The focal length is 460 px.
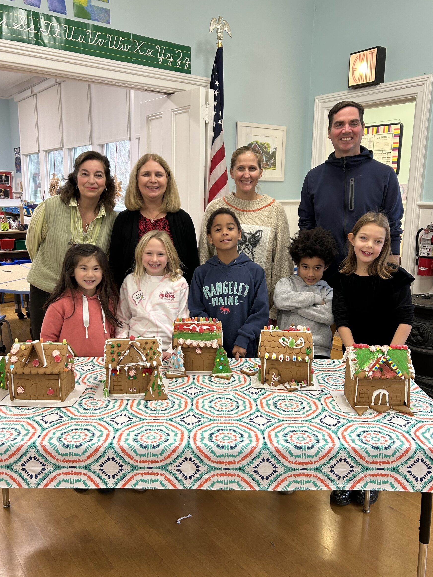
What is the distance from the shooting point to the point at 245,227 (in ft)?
7.53

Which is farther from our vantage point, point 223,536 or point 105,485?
point 223,536

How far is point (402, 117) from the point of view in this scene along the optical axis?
5.63 metres

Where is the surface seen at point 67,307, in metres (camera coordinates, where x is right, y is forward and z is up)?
(-0.62, 1.90, -0.08)

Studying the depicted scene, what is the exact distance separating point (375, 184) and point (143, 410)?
157 cm

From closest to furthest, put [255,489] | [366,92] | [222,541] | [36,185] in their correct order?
[255,489] → [222,541] → [366,92] → [36,185]

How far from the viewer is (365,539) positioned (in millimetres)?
1803

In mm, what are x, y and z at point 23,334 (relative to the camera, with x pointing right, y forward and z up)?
(-1947, 4641, -461)

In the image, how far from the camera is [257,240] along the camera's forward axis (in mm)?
2289

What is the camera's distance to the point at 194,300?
2.02 metres

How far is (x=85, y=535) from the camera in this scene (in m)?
1.80

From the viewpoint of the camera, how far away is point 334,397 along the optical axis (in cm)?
146

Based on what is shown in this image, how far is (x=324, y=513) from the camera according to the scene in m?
1.96

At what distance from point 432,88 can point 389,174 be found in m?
1.75

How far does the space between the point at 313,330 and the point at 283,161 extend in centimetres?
280

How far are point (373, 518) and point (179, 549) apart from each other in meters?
0.82

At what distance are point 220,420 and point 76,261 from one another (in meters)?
0.96

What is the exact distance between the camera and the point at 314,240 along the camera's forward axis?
2.01 meters

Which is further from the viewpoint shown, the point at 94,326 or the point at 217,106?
the point at 217,106

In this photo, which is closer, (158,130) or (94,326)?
(94,326)

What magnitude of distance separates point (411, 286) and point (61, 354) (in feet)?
10.4

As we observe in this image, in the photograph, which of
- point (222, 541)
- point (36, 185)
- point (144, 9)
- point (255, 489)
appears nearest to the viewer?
point (255, 489)

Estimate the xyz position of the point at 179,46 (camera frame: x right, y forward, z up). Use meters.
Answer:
(-0.29, 3.55, 1.88)
